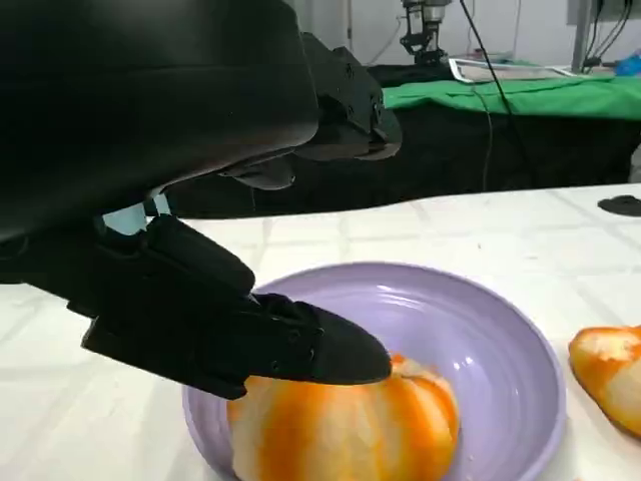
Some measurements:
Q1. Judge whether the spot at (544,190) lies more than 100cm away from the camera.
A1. nope

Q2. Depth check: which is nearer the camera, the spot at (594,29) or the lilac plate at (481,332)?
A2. the lilac plate at (481,332)

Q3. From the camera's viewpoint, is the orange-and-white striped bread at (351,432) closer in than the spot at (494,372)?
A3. yep

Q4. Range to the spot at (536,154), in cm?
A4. roughly 72.0cm

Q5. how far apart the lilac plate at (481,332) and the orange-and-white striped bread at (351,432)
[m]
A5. roughly 0.135m

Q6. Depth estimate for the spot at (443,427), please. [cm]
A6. roughly 15.9cm

